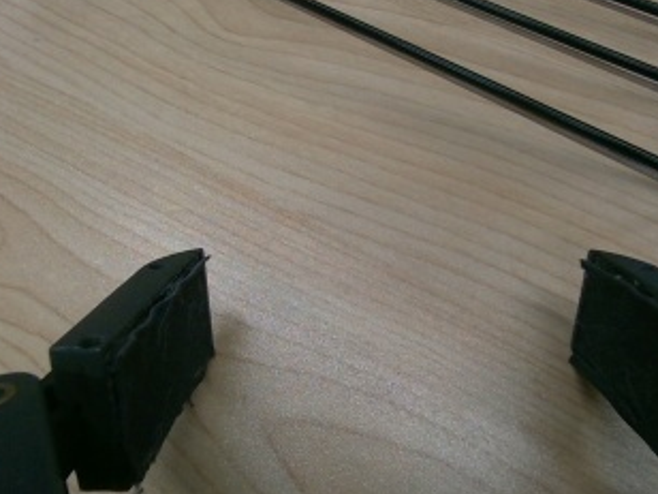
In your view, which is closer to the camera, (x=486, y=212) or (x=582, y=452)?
(x=582, y=452)

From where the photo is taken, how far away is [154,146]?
132mm

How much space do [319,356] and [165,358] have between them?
0.037 metres

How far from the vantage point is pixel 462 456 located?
0.298ft

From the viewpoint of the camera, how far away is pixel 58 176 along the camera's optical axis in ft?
0.422

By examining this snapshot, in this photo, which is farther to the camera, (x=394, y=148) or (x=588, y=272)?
(x=394, y=148)

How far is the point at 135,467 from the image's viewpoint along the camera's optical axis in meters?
0.067

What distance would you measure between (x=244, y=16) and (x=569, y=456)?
15.8cm

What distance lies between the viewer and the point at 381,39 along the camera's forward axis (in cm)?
14.9

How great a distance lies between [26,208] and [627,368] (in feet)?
0.461

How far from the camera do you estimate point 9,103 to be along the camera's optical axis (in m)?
0.143

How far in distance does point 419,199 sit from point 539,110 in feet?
0.156

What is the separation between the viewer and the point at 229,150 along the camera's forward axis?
130 millimetres

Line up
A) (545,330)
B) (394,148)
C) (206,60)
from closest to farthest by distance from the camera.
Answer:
1. (545,330)
2. (394,148)
3. (206,60)

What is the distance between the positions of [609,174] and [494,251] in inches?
1.63

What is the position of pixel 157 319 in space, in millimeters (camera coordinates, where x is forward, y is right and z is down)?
(72, -26, 11)

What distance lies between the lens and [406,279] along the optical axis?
0.109 metres

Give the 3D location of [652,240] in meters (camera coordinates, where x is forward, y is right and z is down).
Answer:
(0.111, 0.080, -0.002)

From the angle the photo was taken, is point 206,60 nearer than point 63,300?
No

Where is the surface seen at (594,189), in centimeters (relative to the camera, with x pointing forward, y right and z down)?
(11.8, 7.0, -1.5)

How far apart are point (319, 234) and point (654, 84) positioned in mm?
112

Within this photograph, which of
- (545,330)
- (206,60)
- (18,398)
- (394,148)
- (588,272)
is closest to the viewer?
(18,398)

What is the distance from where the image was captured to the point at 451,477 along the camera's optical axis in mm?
89
